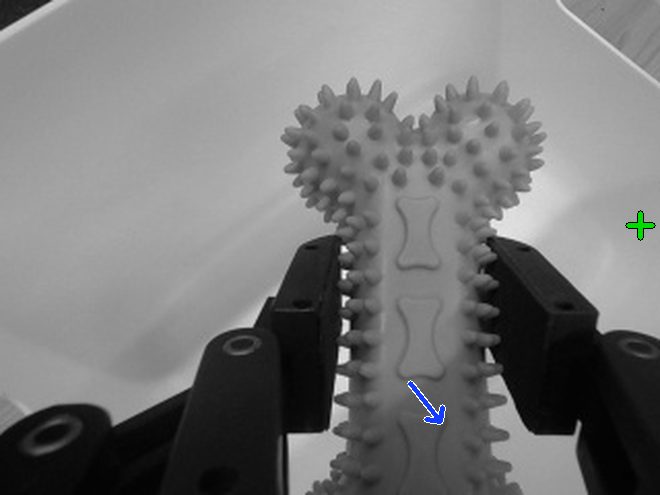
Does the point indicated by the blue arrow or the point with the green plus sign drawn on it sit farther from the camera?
The point with the green plus sign drawn on it
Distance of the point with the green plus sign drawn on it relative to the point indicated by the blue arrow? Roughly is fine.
8 inches
